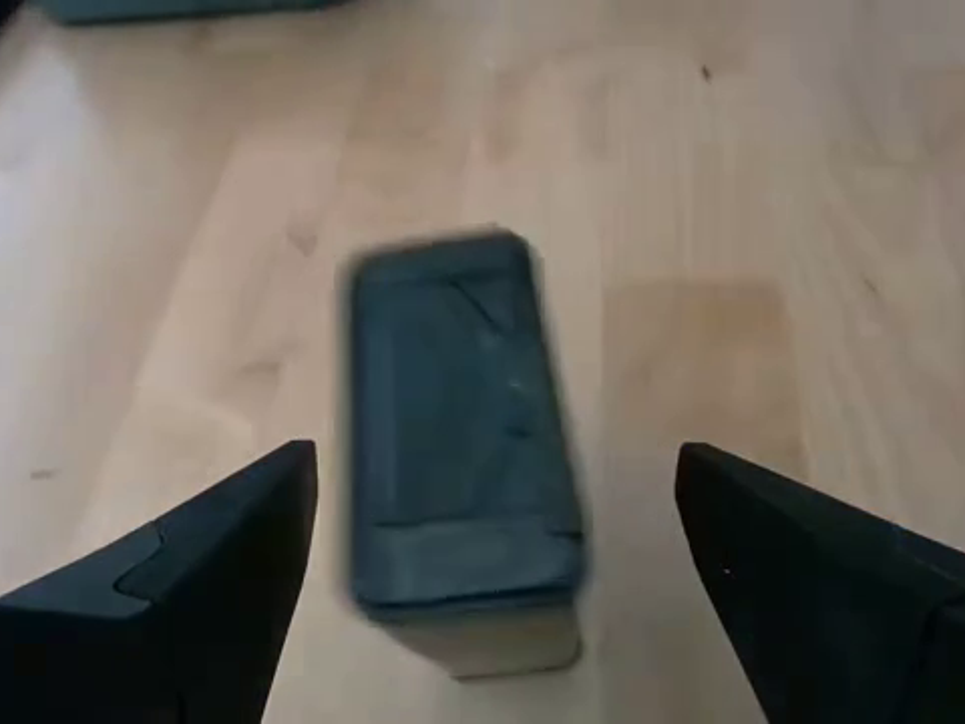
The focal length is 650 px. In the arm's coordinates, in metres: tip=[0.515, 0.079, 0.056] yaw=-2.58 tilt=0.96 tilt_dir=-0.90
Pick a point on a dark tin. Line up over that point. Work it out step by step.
Dark tin: pixel (459, 427)
Going straight down, the gripper lands at: (497, 481)
Offset right in the picture ≈ -0.003 m
Offset up in the picture ≈ -0.004 m
Picture right, in the arm's axes = (cos(yaw), sin(yaw)) = (cos(-2.58), sin(-2.58)) = (-0.846, -0.533)
Picture up, in the arm's axes = (-sin(yaw), cos(yaw)) = (0.533, -0.846)
Move = offset right × picture right + offset up × picture up = -0.003 × (-0.846, -0.533) + (-0.004) × (0.533, -0.846) = (0.000, 0.005) m
Target = tip + move = (0.515, 0.079) + (0.000, 0.005) = (0.515, 0.084) m
Distance to move = √(0.000² + 0.005²) = 0.005 m
Lined up to begin with (within 0.02 m)? 0.005 < 0.02, so yes
